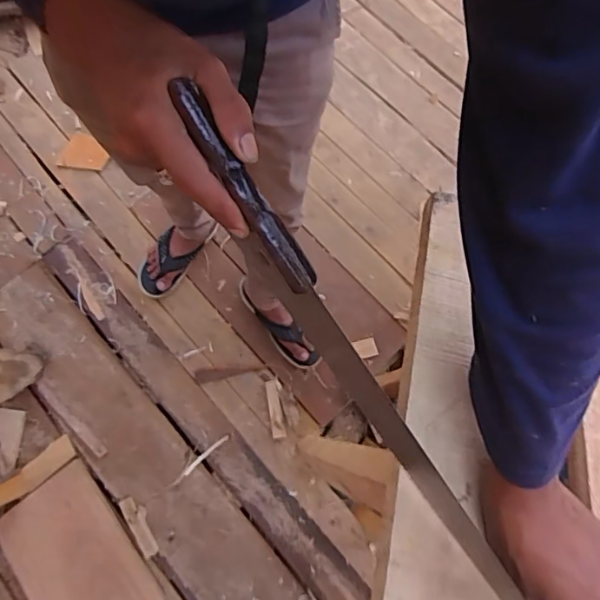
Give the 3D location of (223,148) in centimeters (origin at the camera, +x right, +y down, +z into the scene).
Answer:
(-4.4, -8.7, 27.5)

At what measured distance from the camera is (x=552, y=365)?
30.4 cm

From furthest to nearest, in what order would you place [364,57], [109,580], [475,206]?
[364,57] → [109,580] → [475,206]

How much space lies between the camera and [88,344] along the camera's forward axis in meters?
1.146

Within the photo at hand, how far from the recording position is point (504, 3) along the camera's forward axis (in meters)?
0.205

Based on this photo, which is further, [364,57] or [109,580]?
[364,57]

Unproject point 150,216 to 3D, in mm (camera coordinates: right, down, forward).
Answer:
(-382, -214, 1230)

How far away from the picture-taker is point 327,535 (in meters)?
1.112

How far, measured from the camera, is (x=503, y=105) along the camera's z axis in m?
0.233

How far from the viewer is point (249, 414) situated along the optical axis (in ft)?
3.765

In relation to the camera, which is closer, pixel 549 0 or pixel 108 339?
pixel 549 0

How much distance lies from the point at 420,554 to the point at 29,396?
988 millimetres

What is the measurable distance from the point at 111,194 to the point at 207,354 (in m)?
0.486

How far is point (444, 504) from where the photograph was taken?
1.249ft

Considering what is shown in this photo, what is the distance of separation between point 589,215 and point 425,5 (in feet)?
5.136

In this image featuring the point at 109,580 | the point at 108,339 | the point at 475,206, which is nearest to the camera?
the point at 475,206

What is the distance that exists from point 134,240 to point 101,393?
374 mm

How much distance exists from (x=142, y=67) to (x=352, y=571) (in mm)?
1093

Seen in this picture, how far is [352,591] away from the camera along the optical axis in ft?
3.578

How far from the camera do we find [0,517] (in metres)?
1.015

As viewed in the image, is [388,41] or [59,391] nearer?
[59,391]

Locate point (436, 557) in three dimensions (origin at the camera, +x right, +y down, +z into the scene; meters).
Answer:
(0.095, 0.182, 0.393)

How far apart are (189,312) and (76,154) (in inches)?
20.80
